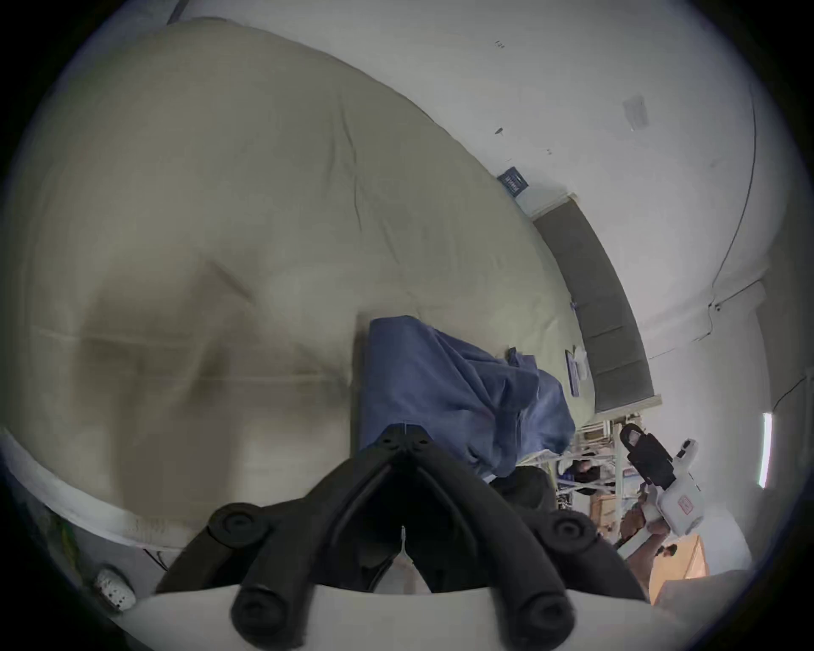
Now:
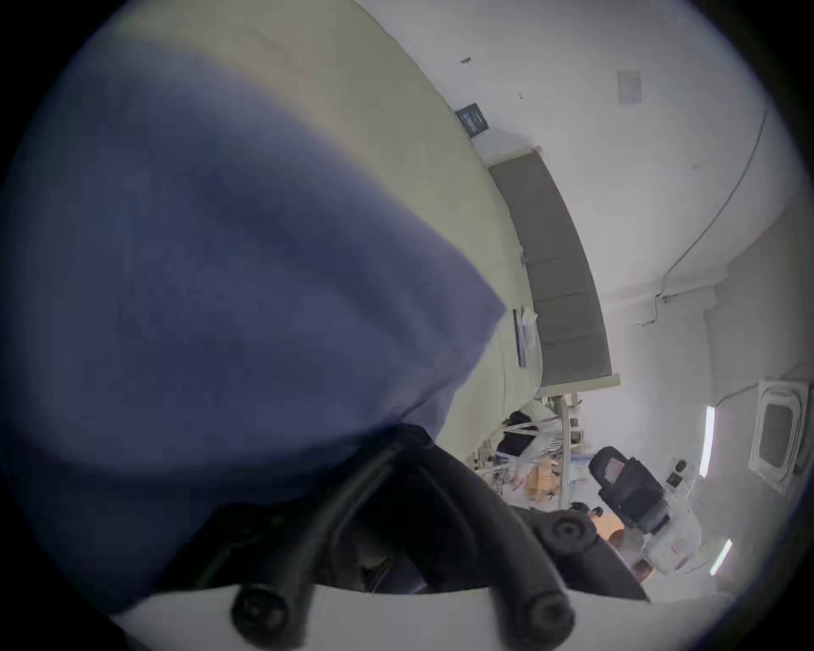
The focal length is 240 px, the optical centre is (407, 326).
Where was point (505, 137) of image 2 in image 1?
[543, 191]
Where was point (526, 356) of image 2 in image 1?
[579, 388]
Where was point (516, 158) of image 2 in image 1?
[555, 208]
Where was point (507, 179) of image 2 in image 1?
[549, 230]
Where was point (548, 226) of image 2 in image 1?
[590, 271]
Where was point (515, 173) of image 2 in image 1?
[556, 222]
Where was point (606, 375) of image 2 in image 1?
[648, 397]
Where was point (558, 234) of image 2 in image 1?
[599, 276]
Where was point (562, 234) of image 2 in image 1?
[602, 276]
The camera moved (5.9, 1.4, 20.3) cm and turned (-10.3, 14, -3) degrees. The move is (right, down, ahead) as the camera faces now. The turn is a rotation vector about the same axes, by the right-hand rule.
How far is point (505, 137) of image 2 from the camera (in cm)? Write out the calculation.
Match in image 1: (543, 191)
Lens distortion: too large to triangulate
Estimated depth ~ 92.6 cm
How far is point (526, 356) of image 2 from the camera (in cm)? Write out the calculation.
Match in image 1: (579, 388)
Lens distortion: too large to triangulate
Estimated depth ~ 66.8 cm
